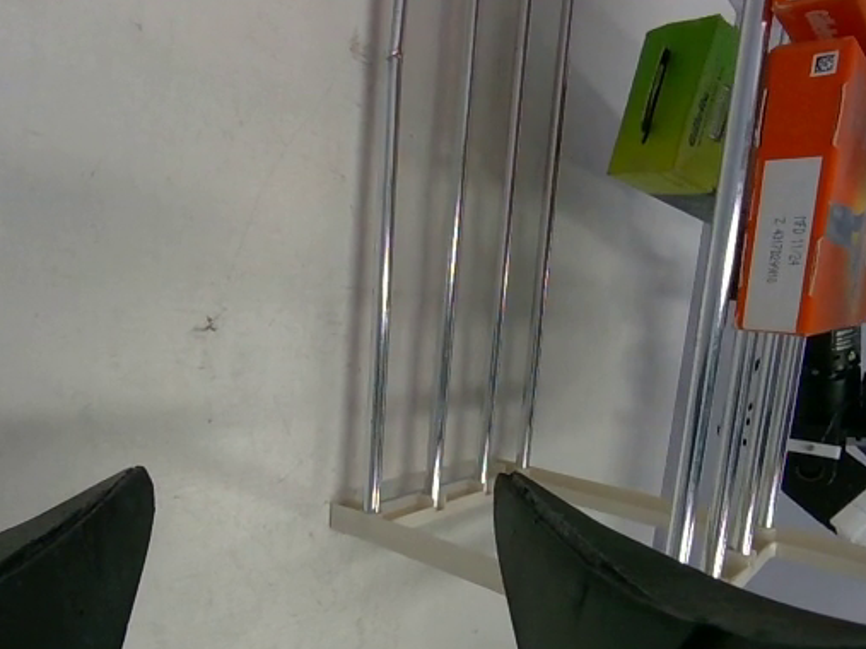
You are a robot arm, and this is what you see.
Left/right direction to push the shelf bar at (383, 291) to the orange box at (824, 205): right.
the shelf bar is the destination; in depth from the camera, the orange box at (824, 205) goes farther
